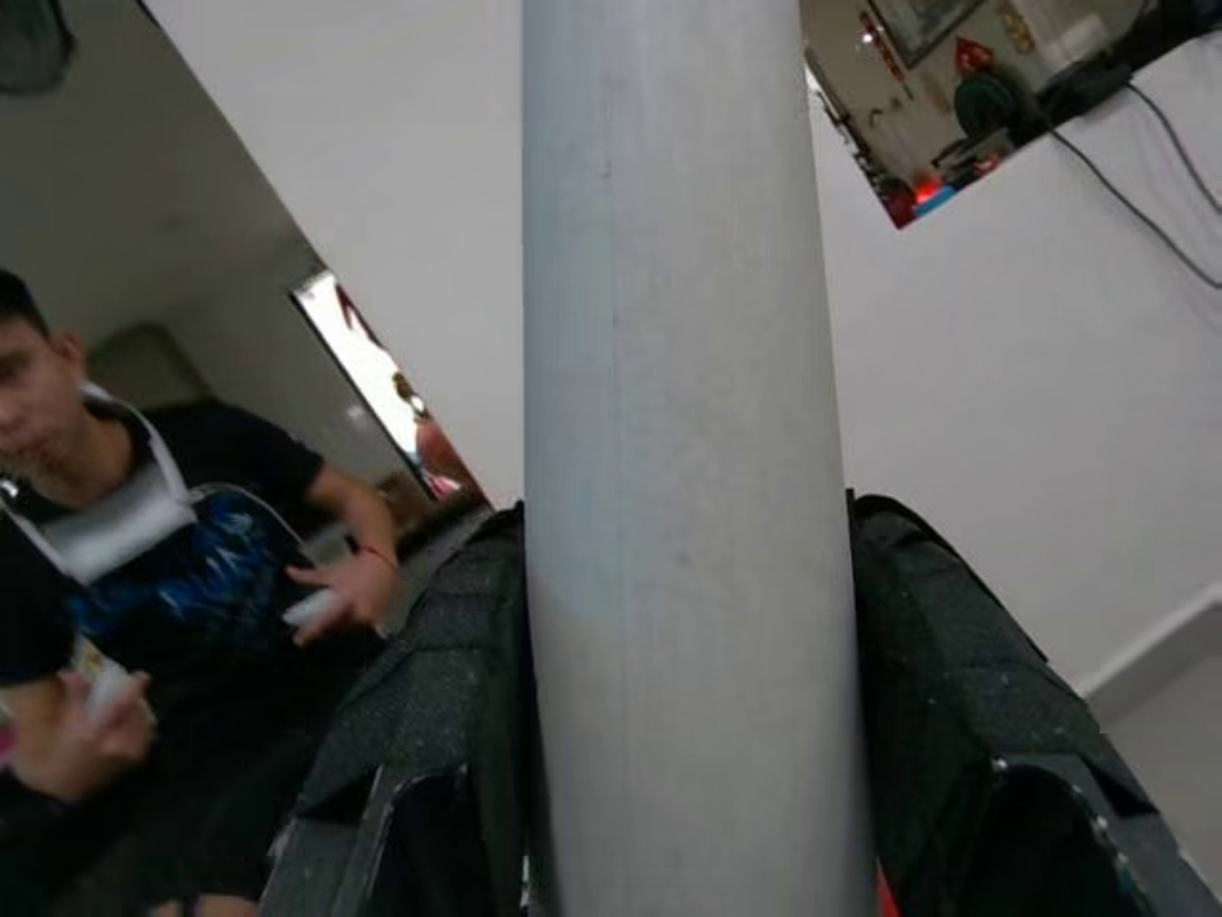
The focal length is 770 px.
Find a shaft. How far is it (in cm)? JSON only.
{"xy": [676, 478], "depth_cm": 7.0}
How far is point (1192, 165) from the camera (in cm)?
114.6
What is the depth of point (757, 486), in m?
0.071
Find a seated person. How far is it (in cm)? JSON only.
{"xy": [134, 556], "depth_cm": 98.1}
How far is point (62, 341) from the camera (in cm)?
88.8
